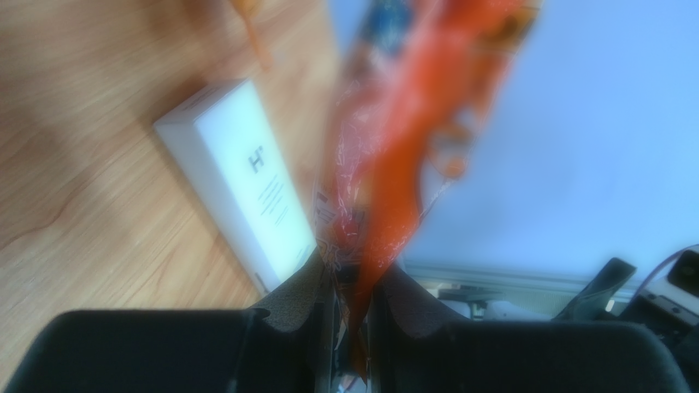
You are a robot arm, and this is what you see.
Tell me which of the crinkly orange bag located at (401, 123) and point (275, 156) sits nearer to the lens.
Depth-wise, of the crinkly orange bag located at (401, 123) and point (275, 156), the nearer is the crinkly orange bag located at (401, 123).

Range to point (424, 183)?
The z-distance from the camera to point (424, 183) is 3.9 inches.

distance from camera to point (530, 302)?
Point (530, 302) sits 28.0 inches from the camera.

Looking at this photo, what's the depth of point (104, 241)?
From the lens, point (104, 241) is about 6.9 inches away.

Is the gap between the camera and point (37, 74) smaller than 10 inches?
Yep.

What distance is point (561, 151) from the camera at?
By my estimate, point (561, 151) is 19.7 inches from the camera.

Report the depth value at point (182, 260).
The range from the camera to point (182, 260) is 8.7 inches.

